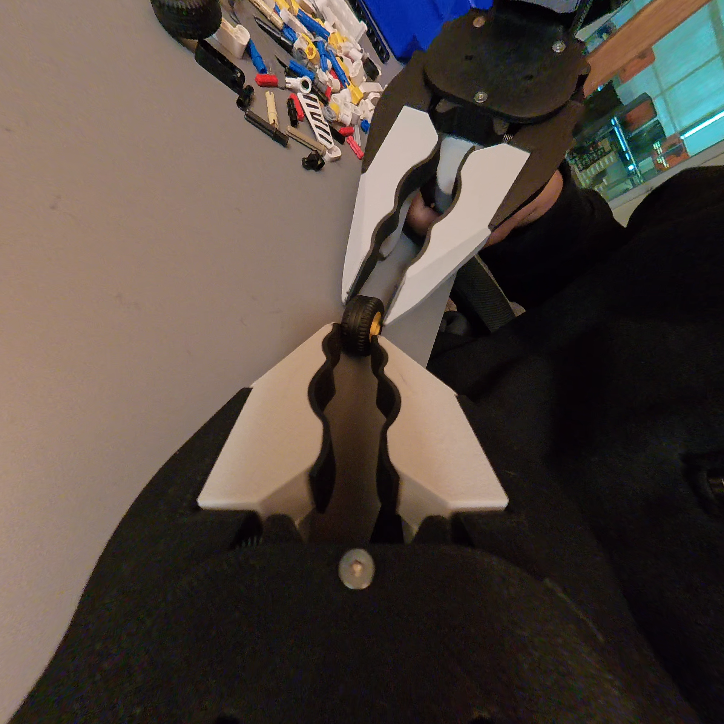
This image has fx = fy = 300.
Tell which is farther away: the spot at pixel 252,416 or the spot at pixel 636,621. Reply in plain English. I'd go with the spot at pixel 636,621.
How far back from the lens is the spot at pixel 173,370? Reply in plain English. Maybe 0.110 m.
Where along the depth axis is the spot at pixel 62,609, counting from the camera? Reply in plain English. The camera is 0.078 m from the spot at pixel 62,609.
